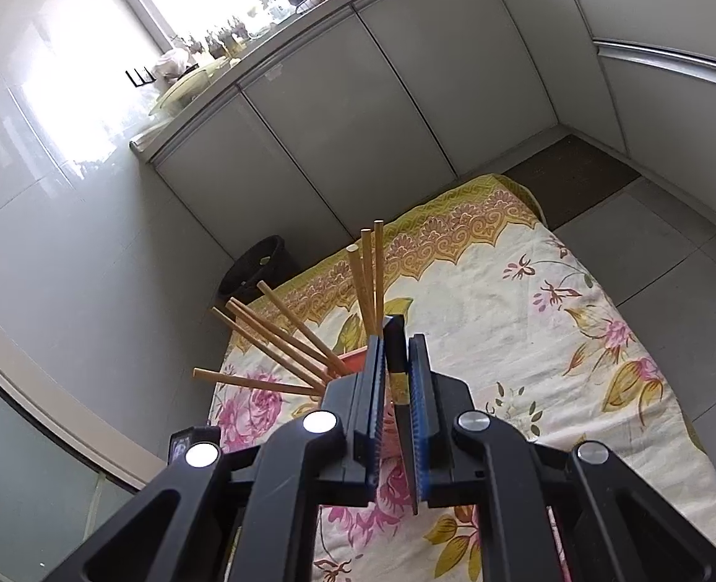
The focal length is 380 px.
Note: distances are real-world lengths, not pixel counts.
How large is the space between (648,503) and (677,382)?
649mm

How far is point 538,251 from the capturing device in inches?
17.51

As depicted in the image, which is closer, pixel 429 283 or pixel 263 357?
pixel 429 283

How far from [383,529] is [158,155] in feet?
3.97

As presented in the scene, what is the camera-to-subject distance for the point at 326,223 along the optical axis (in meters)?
1.25

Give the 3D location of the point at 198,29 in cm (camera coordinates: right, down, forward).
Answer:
(-76.4, -114.8, 132.5)

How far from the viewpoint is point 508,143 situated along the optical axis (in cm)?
110.8

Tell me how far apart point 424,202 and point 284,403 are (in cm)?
88.1

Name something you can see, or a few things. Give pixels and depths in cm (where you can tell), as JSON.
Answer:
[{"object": "holder", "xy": [356, 357]}, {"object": "cloth-covered table", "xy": [590, 340], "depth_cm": 32.3}, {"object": "dark bin", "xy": [259, 263]}, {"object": "wooden chopsticks", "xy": [281, 334]}]

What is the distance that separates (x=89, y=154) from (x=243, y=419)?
0.86 meters

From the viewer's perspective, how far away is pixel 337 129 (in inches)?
41.92

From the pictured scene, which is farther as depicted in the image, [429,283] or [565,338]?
[429,283]

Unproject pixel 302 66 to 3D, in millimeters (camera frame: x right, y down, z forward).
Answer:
(-172, -629, 946)

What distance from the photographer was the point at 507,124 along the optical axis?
106.4 cm

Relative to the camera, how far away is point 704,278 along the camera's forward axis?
51.9cm

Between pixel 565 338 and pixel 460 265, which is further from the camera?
pixel 460 265

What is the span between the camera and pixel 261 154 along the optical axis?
1.10 m

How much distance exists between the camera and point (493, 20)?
2.807 ft
